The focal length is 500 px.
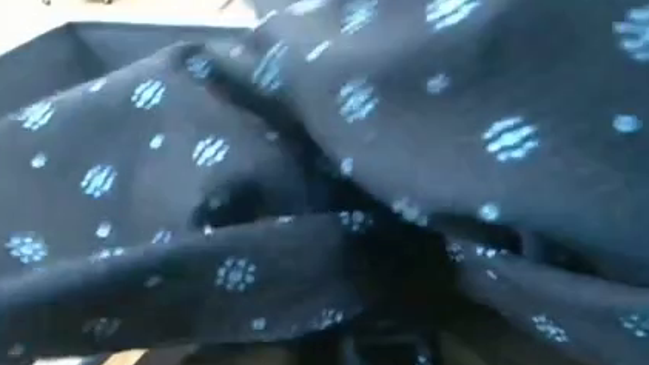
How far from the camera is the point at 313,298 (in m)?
0.073

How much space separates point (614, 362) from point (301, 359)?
0.134ft

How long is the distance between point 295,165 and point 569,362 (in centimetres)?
4.6

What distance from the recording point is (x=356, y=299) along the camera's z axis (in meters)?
0.075

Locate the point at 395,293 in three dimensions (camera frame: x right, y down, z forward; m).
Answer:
(0.011, 0.018, 0.079)

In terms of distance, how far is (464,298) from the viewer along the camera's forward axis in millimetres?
78

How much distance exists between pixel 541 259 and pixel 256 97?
4.8 centimetres

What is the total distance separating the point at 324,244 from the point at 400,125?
2.0 cm

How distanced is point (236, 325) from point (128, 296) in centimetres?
1.6

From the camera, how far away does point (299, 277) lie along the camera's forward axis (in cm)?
7.2

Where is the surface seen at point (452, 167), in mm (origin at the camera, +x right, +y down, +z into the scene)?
(17, -2, 67)

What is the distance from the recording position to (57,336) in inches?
2.69

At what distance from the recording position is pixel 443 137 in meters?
0.068

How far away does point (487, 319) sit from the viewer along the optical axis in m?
0.076

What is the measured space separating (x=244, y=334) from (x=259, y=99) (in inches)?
1.43

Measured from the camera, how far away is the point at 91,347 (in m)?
0.071

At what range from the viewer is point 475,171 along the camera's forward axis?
65 millimetres

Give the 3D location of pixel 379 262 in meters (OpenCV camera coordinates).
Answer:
(0.008, 0.012, 0.077)
